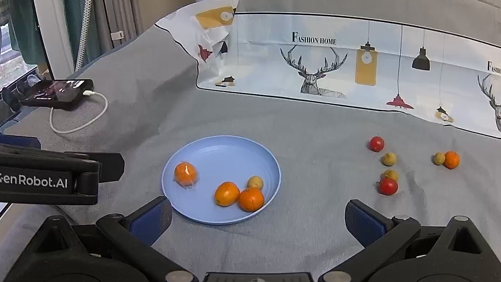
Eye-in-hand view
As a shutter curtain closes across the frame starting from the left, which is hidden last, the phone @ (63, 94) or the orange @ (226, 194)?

the orange

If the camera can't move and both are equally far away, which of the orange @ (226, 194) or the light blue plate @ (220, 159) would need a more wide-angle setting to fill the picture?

the light blue plate

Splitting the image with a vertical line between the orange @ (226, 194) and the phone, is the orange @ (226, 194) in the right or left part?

right

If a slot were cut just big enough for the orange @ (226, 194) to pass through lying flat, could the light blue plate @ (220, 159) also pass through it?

no

